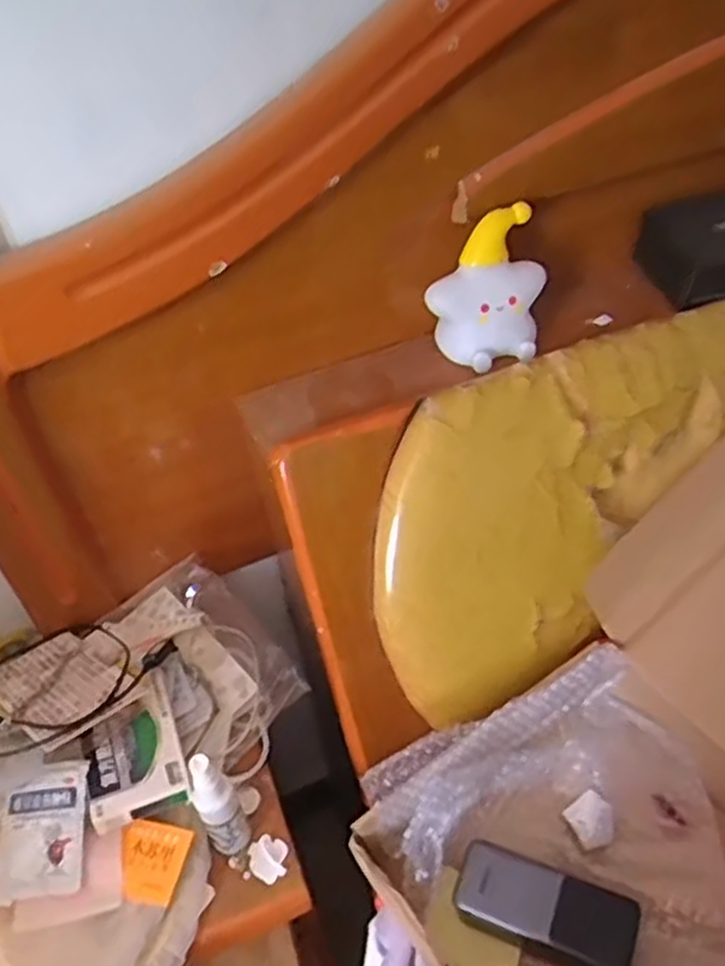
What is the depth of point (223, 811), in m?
0.576
